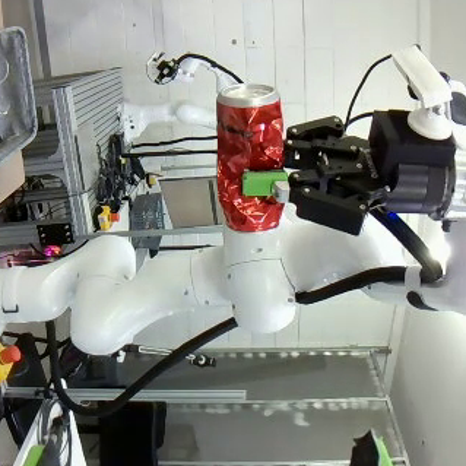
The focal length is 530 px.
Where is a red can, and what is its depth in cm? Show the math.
Position in the image: (250, 124)
Opposite edges: (217, 158), (282, 157)
Size in pixels = sqrt((282 - 217)^2 + (158 - 157)^2) = 65 px
Actual size ≈ 5.4 cm
Depth = focal length * actual size / size in pixels = 530 * 5.4 / 65 = 44.0 cm
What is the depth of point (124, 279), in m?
0.974
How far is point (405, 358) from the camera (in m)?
3.621
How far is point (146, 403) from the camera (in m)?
2.634
